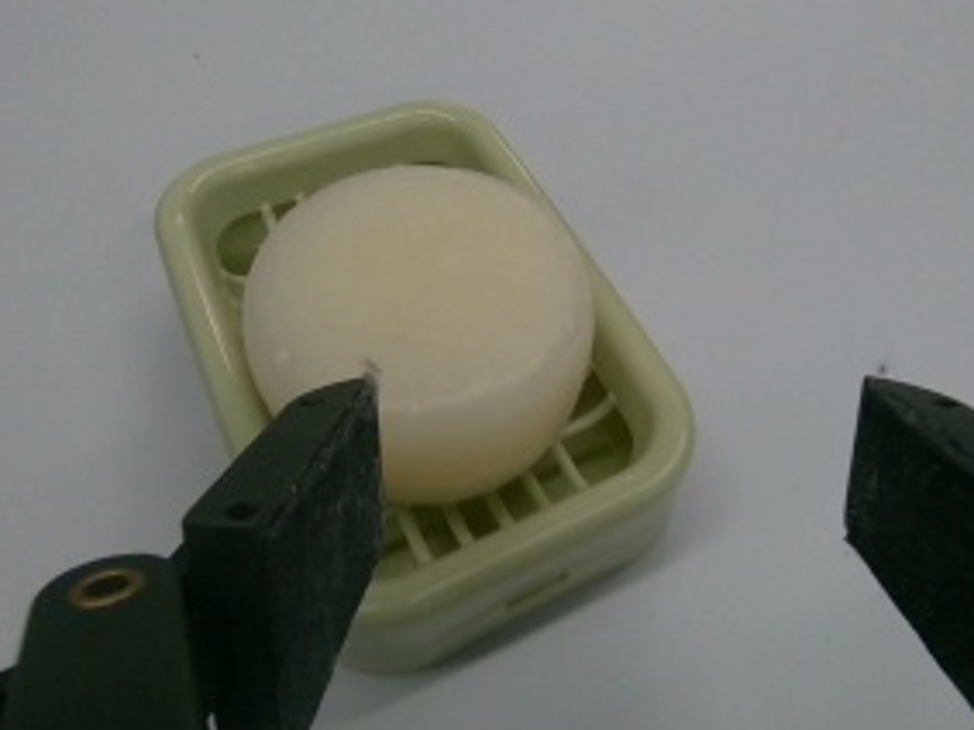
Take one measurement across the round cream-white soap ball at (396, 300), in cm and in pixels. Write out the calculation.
True span ≈ 6.8 cm
Edges: (284, 218), (562, 422)
Apparent span = √((562 - 284)² + (422 - 218)²) = 345 px
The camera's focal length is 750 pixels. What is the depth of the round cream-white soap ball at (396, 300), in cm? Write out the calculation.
Depth = focal length × true span / apparent span = 750 × 6.8 / 345 = 14.8 cm
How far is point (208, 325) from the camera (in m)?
0.152
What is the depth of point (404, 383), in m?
0.132
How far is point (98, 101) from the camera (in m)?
0.231
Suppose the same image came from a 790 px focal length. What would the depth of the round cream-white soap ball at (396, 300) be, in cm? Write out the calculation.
Depth = focal length × true span / apparent span = 790 × 6.8 / 345 = 15.6 cm
